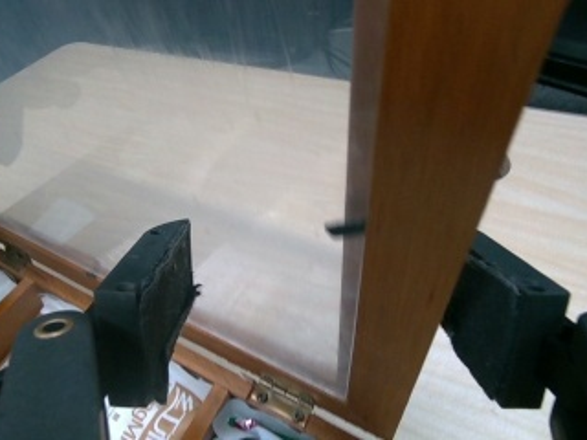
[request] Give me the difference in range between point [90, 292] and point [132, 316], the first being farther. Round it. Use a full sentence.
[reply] The depth of point [90, 292] exceeds that of point [132, 316] by 5 in.
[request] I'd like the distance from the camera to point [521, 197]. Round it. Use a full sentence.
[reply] The z-distance from the camera to point [521, 197] is 11 in.
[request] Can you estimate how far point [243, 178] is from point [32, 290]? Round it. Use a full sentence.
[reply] The real-world distance between point [32, 290] and point [243, 178] is approximately 7 in.
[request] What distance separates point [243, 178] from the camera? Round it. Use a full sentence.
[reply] Seen from the camera, point [243, 178] lies at a depth of 3 in.
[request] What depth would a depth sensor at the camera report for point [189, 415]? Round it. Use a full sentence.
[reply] Measured from the camera, point [189, 415] is 7 in away.
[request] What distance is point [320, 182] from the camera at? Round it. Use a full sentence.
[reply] Point [320, 182] is at a depth of 3 in.
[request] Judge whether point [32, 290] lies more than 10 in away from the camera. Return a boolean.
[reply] False
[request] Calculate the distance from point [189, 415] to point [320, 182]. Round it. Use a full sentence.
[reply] The actual distance between point [189, 415] and point [320, 182] is close to 6 in.
